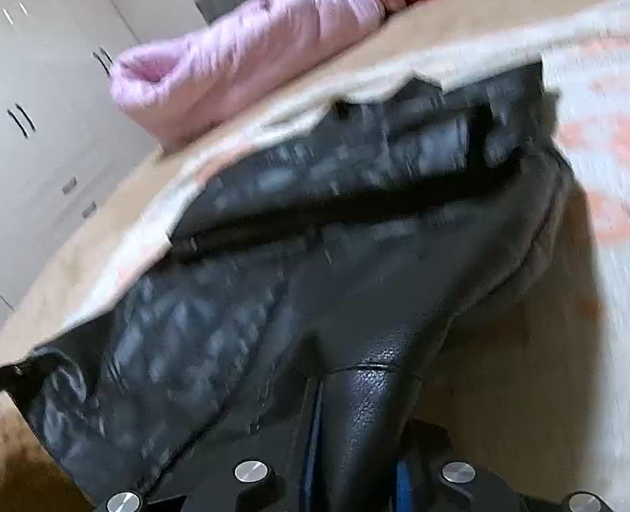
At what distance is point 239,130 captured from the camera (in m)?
1.010

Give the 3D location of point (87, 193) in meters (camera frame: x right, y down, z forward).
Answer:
(-1.436, -0.413, 2.330)

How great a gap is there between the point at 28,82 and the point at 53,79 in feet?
0.644

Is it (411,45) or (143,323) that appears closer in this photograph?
(143,323)

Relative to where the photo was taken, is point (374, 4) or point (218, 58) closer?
point (218, 58)

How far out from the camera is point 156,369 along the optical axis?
32.1 centimetres

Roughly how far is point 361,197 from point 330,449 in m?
0.275

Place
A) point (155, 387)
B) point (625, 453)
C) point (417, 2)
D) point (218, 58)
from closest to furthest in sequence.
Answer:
point (625, 453) → point (155, 387) → point (218, 58) → point (417, 2)

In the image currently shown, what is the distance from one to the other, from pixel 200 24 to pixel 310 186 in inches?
107.19

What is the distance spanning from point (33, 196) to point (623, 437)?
8.696 feet

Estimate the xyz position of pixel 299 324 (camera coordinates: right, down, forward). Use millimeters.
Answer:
(-10, 45, 270)

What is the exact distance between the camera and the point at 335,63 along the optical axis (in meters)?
1.120

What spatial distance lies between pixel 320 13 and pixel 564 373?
129.1 centimetres

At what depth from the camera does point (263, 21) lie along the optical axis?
1102 mm

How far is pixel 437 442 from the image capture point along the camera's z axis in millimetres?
85

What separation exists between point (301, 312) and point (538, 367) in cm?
15.8

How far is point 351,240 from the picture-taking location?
327mm

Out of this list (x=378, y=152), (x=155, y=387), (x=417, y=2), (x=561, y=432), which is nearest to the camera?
(x=561, y=432)

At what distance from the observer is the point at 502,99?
0.337 meters

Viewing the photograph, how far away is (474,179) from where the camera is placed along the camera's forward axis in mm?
284

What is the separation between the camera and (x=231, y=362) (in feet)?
0.927

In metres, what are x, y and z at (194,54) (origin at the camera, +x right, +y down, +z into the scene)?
(-0.380, -0.622, 1.146)

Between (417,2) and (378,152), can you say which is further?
(417,2)
